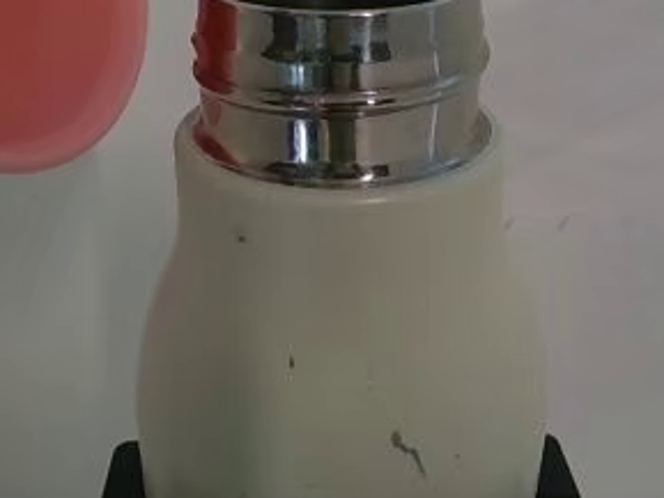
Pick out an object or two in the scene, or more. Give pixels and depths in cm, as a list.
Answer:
- thermos [341, 391]: 12.9 cm

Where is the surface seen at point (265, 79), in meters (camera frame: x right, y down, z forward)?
(-0.009, -0.023, 0.119)

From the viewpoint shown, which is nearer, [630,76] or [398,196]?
[398,196]

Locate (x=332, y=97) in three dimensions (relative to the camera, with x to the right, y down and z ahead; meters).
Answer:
(0.000, -0.020, 0.118)

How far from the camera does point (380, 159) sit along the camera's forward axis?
4.77 inches

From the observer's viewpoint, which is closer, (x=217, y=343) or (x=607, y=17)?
(x=217, y=343)

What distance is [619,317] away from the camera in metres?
0.469

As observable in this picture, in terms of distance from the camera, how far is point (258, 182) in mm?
123

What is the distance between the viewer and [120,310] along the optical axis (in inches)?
10.65

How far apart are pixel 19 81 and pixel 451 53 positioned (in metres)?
0.082

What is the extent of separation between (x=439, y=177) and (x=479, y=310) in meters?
0.022

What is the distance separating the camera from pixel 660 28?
43.6cm

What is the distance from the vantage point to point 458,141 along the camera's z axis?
12.8 centimetres

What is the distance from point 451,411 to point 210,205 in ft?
0.151

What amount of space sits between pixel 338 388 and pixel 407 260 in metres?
0.021

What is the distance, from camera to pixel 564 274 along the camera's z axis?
47.9cm

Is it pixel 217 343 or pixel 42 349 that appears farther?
pixel 42 349

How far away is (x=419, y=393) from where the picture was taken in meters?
0.132
